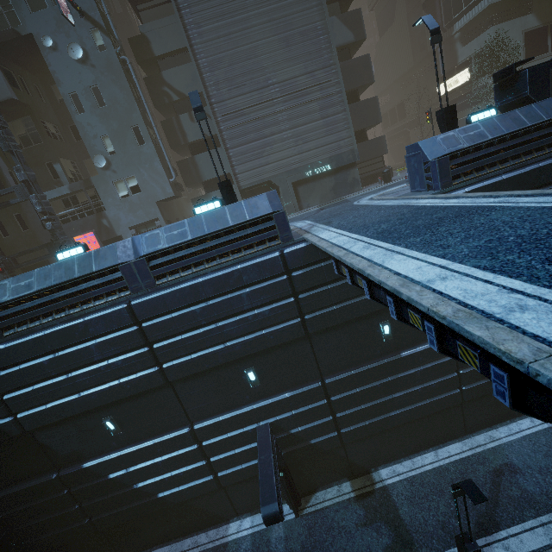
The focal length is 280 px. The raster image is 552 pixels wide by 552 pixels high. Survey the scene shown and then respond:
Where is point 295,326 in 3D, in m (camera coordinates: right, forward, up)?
(0.78, 11.05, -2.02)

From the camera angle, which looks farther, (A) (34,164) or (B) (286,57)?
(A) (34,164)

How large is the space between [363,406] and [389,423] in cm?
168

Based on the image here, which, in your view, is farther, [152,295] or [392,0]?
[392,0]

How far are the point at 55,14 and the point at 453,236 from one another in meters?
26.7

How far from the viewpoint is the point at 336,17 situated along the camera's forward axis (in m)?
20.6

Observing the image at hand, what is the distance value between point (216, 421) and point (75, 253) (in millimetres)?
9186

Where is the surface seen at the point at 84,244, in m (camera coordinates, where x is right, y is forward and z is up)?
(-7.92, 11.44, 1.30)

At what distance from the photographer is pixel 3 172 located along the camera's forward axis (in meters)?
19.5

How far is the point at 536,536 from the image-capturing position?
9.83 meters

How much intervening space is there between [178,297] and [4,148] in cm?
1751

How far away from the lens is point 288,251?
10250 millimetres

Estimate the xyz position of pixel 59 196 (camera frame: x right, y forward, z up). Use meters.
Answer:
(-15.96, 20.39, 5.89)

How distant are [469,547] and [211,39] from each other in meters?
26.9

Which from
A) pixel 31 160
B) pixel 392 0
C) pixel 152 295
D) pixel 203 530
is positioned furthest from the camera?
pixel 392 0

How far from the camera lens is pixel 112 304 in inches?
413

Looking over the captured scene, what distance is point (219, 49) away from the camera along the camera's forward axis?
1778 centimetres

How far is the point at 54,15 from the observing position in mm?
17641

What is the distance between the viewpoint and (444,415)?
43.7 ft

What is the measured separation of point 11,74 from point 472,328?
99.0ft

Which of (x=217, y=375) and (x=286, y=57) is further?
(x=286, y=57)

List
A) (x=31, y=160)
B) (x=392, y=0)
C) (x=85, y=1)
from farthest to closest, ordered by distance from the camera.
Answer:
(x=392, y=0)
(x=31, y=160)
(x=85, y=1)

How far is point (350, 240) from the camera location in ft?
25.6
